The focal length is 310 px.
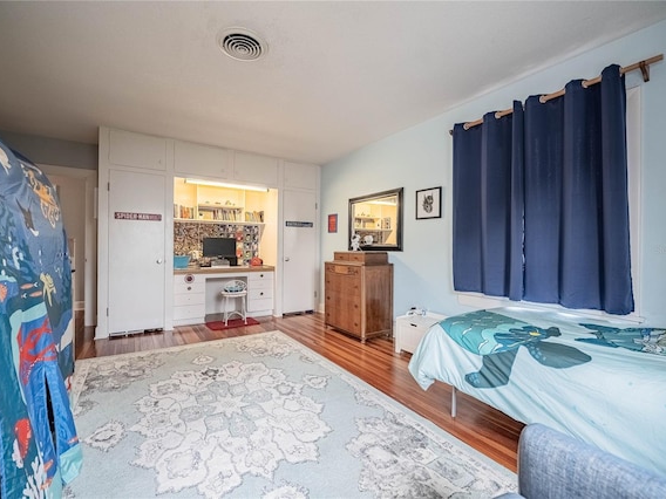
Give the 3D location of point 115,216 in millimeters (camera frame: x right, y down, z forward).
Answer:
(-2814, -432, 3873)

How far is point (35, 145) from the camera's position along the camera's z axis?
4.05 m

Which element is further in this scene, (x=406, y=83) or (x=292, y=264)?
(x=292, y=264)

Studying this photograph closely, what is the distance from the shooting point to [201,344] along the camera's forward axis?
3604mm

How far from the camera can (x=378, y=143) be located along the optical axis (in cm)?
442

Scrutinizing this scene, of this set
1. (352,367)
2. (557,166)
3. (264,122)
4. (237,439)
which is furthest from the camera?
(264,122)

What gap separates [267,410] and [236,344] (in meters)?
1.58

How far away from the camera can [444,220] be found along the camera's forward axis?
3.48 m

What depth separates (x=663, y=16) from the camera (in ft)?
6.77

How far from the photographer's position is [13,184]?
1.52m

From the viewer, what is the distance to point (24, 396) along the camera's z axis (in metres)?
1.17

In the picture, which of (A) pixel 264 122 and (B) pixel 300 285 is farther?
(B) pixel 300 285

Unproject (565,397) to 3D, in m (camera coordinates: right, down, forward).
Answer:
(1.12, 0.72, 1.54)

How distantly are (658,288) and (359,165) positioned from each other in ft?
11.5

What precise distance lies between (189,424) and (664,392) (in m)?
2.44

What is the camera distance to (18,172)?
161cm

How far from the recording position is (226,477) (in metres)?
1.56

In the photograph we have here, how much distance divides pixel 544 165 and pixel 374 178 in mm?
2243

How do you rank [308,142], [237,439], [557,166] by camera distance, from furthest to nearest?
[308,142] > [557,166] > [237,439]

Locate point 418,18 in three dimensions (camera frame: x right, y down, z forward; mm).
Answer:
(538, -1477, 1990)

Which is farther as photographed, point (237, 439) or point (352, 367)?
point (352, 367)

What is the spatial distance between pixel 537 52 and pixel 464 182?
114 centimetres

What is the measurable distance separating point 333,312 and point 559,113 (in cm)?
321
